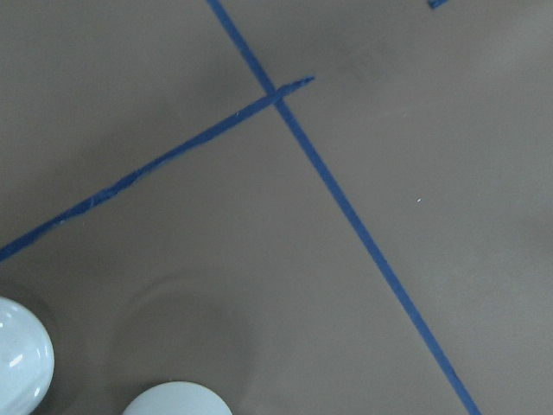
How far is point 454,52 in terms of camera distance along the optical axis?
14.81 inches

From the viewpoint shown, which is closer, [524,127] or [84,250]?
[84,250]

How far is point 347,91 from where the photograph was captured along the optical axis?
362 mm

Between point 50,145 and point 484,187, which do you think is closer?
point 50,145

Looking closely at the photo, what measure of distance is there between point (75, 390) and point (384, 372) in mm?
259

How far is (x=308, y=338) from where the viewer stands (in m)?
0.347

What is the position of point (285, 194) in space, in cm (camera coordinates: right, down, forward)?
(0.8, -1.3, 35.0)

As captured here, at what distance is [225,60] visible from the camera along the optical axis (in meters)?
0.349

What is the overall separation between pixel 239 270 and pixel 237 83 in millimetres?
162

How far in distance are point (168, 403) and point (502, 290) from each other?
0.312 meters

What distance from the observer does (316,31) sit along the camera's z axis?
1.182ft

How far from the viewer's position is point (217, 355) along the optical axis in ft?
1.106

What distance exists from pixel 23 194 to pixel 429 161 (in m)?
0.350

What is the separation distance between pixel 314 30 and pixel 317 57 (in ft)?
0.080

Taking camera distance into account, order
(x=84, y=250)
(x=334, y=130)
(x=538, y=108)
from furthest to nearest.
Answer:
(x=538, y=108) > (x=334, y=130) > (x=84, y=250)

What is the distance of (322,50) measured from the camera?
0.360 meters

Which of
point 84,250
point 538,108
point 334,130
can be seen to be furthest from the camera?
point 538,108

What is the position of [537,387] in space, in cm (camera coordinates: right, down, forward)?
(24.4, 16.7, 37.2)

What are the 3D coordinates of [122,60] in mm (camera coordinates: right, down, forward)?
(-130, -125, 339)

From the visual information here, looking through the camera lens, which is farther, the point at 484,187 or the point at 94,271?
the point at 484,187

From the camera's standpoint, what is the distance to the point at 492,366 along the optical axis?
36.8 centimetres

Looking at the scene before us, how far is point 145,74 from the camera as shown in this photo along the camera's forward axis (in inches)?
13.40

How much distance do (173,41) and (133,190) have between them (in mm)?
133
